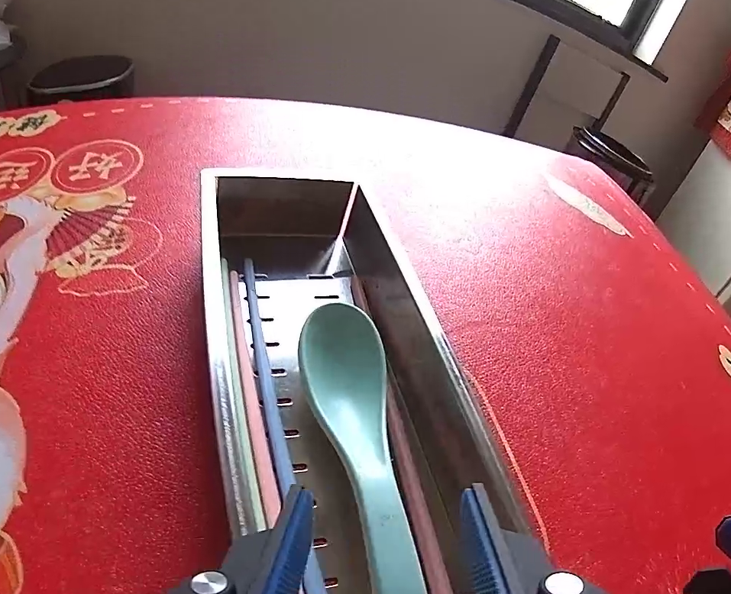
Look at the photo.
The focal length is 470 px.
For this image, determine the depth of the spot at column 524, row 234. Measure in millimeters. Tell me briefly.
Answer:
From the lens, the spot at column 524, row 234 is about 373 mm away.
Estimate depth: the spot at column 302, row 223. Measure in millimeters. Tell me briefly.
Answer:
In camera coordinates, the spot at column 302, row 223 has a depth of 281 mm.
So how far away from us is the spot at column 51, row 283 in this picture in millimeters? Tell me briefly.
Answer:
The spot at column 51, row 283 lies at roughly 211 mm from the camera.
